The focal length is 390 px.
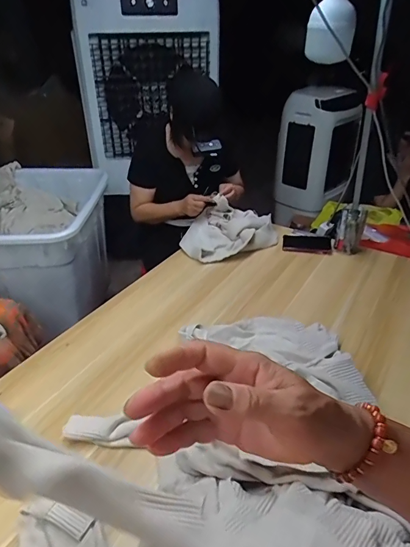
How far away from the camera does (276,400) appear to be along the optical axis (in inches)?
9.82

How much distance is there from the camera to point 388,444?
0.284 metres

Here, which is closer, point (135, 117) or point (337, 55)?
point (337, 55)

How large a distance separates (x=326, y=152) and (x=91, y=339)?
5.822ft

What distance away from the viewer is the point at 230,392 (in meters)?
0.244

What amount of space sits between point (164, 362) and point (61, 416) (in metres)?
0.792

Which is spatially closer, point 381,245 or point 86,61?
point 381,245

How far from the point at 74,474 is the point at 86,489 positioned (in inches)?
0.75

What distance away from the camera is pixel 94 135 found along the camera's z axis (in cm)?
215.6

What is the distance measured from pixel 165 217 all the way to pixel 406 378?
3.298 feet

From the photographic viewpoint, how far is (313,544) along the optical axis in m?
0.501

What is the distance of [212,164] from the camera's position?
149.1 cm

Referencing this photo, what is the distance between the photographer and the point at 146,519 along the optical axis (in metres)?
0.372

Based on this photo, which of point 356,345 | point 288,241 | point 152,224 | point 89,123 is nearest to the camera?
point 356,345

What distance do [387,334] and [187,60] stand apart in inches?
64.89

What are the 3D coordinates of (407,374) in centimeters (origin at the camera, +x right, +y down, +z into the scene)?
(63.6, 31.7, 124.1)

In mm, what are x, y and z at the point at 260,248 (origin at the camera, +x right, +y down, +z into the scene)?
(190, -85, 1359)

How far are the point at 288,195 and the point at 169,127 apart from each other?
139.6cm

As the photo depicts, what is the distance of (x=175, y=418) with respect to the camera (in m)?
0.281

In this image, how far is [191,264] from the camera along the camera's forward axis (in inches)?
50.17

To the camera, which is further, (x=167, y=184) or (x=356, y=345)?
(x=167, y=184)

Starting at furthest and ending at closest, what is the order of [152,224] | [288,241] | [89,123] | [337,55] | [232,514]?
[89,123] > [152,224] > [288,241] > [337,55] > [232,514]

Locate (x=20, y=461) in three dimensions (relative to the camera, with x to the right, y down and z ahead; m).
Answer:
(-0.161, 0.164, 0.345)
